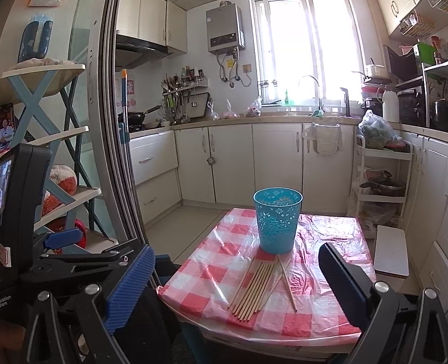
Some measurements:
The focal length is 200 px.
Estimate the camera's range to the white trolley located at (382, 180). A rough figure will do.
About 98 centimetres

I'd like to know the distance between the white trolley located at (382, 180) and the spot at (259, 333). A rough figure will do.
About 119 centimetres

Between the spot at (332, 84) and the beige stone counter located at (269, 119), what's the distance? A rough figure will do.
About 89 centimetres

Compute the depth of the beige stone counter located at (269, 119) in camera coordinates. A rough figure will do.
About 136 centimetres

